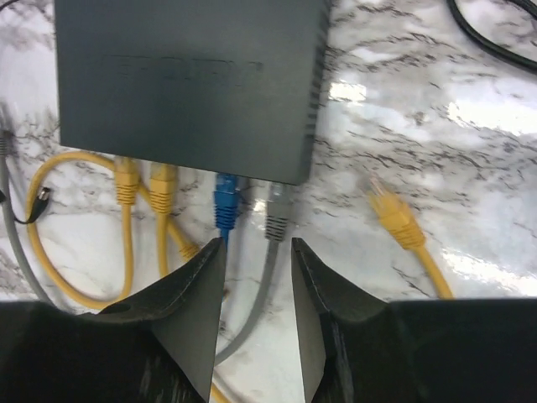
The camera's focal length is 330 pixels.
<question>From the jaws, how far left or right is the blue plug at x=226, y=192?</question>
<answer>Left by 1.8 centimeters</answer>
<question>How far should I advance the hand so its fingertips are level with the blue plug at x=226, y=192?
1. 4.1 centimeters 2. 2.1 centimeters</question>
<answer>1</answer>
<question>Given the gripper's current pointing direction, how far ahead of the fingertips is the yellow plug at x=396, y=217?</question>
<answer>1.2 centimeters</answer>
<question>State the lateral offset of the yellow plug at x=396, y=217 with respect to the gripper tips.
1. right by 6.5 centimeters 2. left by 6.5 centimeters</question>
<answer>1</answer>
